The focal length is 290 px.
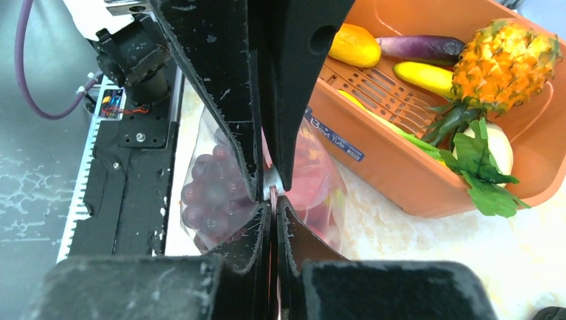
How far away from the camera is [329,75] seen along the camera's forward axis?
0.500 meters

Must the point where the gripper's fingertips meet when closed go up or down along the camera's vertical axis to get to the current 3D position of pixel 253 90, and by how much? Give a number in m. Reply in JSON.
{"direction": "up", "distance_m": 0.041}

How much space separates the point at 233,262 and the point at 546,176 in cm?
36.6

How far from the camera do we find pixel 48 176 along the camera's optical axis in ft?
1.337

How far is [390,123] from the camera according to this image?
430 millimetres

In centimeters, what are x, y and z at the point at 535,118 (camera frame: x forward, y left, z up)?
(40.0, -35.5, 6.1)

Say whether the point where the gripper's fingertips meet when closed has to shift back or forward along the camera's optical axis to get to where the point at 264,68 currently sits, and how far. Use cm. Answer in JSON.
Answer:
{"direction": "back", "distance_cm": 6.4}

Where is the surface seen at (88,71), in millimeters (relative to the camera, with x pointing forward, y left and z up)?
(484, 330, 153)

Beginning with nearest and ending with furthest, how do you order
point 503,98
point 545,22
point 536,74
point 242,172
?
point 242,172 → point 536,74 → point 503,98 → point 545,22

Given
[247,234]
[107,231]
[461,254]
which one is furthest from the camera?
[461,254]

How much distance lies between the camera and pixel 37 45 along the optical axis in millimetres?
495

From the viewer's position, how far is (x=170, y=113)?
464 millimetres

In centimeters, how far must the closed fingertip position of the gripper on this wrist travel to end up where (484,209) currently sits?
19.9

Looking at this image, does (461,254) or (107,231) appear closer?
(107,231)

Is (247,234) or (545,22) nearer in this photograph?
(247,234)

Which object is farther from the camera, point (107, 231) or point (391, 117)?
point (391, 117)

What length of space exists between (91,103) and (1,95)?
136 mm

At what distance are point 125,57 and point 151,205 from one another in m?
0.197

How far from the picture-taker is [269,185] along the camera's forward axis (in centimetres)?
12.8

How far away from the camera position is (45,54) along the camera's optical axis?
489 millimetres

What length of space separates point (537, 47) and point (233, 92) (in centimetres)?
38.0

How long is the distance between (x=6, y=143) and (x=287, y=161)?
0.510m

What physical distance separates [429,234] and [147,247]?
0.404m

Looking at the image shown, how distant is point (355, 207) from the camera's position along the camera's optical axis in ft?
1.424

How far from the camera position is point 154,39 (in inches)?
14.21

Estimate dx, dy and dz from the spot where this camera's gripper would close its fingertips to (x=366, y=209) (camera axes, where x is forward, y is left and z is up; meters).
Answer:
(0.285, -0.129, -0.050)

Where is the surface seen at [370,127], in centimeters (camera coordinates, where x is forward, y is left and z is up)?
(30.0, -9.1, 3.6)
